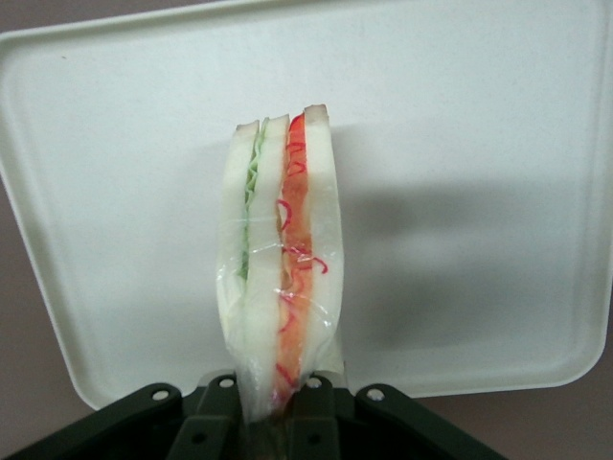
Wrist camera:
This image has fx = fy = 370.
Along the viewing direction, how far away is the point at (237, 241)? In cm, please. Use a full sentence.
Along the camera's viewing axis, the point at (237, 241) is 14.0 centimetres out.
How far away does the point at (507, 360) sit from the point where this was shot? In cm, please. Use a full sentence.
From the look of it, the point at (507, 360) is 26.6 centimetres from the camera.
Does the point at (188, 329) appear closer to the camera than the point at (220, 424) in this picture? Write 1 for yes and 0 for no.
0
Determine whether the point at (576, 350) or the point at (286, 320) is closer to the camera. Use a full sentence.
Measured from the camera, the closer of the point at (576, 350) and the point at (286, 320) is the point at (286, 320).
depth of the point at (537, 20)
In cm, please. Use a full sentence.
Looking through the camera, the point at (537, 20) is about 20.7 centimetres away.
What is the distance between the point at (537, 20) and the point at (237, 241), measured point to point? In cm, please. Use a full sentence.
A string stretched from the point at (537, 20) to the point at (237, 241) would measure 20.9 centimetres.
